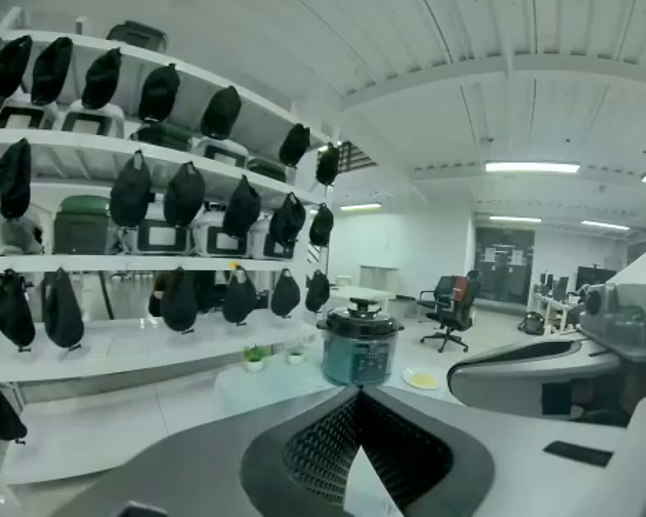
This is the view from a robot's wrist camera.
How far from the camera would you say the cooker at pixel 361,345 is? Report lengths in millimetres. 550
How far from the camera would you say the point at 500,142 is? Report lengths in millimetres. 2019
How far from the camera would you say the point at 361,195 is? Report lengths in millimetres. 5151
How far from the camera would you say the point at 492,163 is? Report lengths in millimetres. 1964
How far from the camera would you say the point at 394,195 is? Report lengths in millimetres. 4830
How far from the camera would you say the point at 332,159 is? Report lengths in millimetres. 1260
